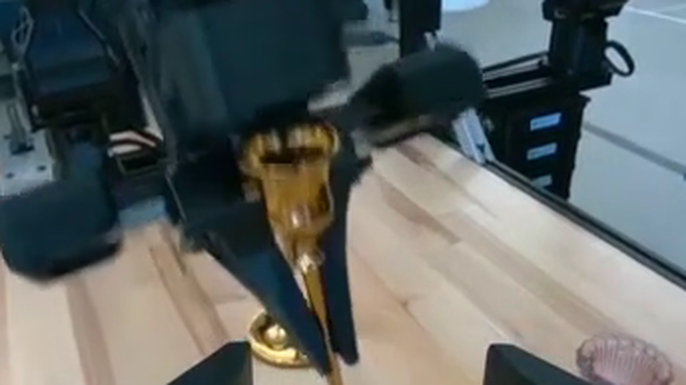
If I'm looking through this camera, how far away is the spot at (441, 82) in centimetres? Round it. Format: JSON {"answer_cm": 25}
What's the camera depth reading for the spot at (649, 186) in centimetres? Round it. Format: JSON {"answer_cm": 226}
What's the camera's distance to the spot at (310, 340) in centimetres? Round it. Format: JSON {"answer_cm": 24}
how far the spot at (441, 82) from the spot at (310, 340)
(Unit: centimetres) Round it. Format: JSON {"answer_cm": 11}
